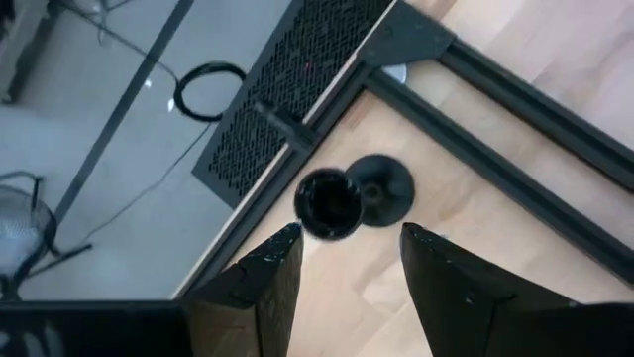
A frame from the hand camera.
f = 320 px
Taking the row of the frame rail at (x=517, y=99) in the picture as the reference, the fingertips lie below it.
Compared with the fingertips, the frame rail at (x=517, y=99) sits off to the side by 15.0 centimetres to the right.
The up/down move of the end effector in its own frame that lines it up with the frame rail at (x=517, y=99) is 2.6 centimetres up.
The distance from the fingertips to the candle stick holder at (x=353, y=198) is 3.9 centimetres.
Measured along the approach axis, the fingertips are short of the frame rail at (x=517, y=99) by 17.0 centimetres.
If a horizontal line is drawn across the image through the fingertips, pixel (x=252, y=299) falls below it.
